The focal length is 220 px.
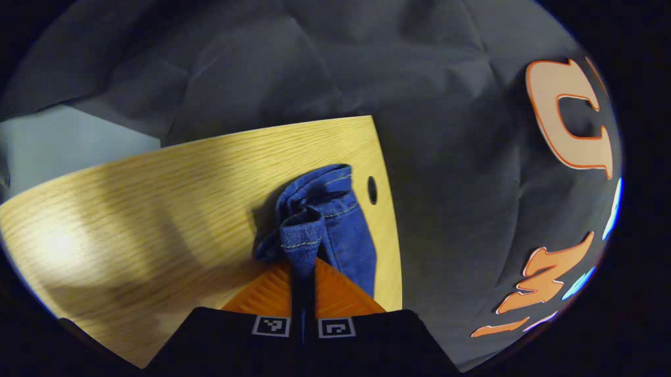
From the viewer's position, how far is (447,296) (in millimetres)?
543

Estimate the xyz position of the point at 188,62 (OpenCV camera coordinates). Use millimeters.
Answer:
(-330, -328, 313)

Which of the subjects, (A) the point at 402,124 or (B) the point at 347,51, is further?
(A) the point at 402,124

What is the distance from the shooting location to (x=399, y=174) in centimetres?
47.7

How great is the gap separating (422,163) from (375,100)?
0.607 ft

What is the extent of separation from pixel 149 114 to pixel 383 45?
26.63 inches

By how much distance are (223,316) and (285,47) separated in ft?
1.469

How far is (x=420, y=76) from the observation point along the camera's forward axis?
33.7 centimetres

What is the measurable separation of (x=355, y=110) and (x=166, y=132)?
59.5 centimetres

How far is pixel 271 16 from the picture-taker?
252 millimetres

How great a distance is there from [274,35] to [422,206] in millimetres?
532

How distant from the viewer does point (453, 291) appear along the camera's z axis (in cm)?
52.0

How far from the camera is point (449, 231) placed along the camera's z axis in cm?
46.3

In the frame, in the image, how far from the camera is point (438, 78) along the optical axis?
32.5cm

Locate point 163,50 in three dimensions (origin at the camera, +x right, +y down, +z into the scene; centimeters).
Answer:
(-38.5, -36.1, 25.5)

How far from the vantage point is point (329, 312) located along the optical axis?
0.078m

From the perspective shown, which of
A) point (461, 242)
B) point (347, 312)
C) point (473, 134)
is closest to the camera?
point (347, 312)

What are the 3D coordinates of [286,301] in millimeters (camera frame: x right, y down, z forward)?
(-21, 62, 85)

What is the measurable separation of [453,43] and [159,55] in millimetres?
649

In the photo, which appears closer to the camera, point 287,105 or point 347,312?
point 347,312

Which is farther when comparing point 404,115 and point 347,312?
point 404,115

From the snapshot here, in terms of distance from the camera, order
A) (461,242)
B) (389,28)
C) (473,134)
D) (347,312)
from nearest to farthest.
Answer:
1. (347,312)
2. (389,28)
3. (473,134)
4. (461,242)

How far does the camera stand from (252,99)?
1.304ft
